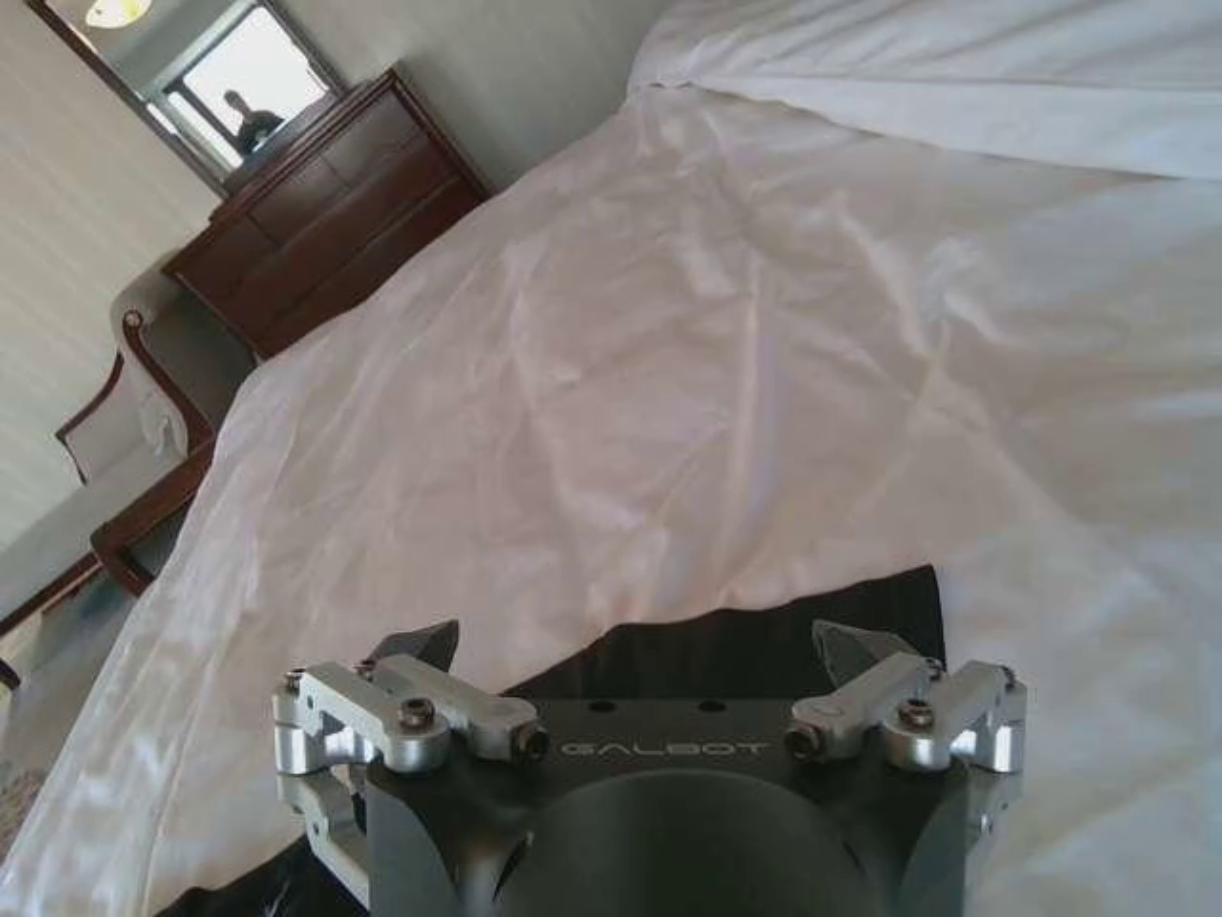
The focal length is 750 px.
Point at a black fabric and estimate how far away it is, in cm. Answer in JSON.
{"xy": [728, 654], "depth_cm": 38.7}
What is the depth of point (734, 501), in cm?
48.3
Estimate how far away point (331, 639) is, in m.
0.64
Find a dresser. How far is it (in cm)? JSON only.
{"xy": [371, 182], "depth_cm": 274.5}
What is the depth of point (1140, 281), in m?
0.40
